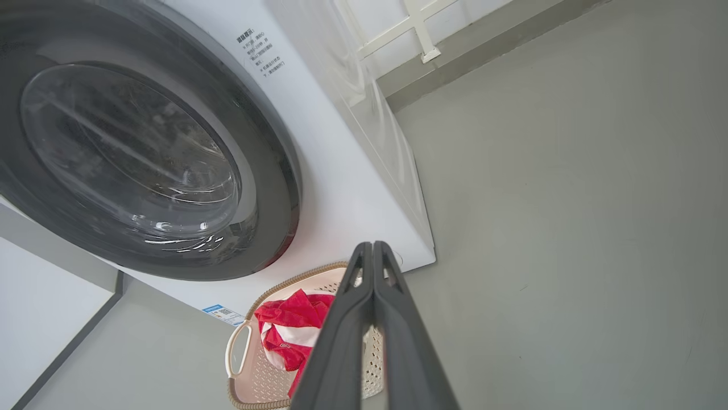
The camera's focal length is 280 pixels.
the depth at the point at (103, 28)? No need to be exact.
The depth is 0.25 meters.
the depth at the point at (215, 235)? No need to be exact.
The depth is 0.48 meters.
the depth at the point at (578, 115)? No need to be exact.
The depth is 0.61 meters.
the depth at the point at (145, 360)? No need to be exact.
The depth is 0.91 meters.
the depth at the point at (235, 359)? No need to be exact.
The depth is 0.53 meters.
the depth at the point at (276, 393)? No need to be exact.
The depth is 0.51 meters.
